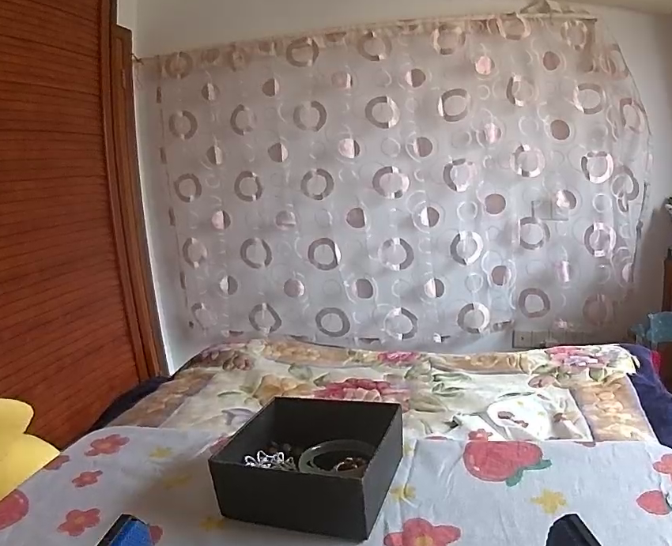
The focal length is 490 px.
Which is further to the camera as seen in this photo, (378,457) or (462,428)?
(462,428)

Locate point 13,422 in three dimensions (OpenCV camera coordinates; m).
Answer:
(-0.543, 0.215, 0.656)

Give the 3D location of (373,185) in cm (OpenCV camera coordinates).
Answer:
(16.4, -39.6, 216.0)

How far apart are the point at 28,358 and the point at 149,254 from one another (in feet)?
4.90

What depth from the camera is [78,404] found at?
3.688 feet

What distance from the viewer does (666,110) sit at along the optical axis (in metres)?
1.81

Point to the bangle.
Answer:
(332, 457)

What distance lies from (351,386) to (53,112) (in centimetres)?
111.6

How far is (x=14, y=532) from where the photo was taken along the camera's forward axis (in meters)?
0.34

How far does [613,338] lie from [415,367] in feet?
3.97

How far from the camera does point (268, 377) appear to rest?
1341 millimetres

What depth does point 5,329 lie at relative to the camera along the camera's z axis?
0.91 meters

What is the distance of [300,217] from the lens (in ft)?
7.37

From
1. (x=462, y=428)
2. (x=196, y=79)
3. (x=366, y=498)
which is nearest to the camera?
(x=366, y=498)

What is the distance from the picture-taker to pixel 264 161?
7.342ft

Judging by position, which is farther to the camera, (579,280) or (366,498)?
(579,280)

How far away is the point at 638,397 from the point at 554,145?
4.203 ft

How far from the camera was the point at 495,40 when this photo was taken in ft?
6.37
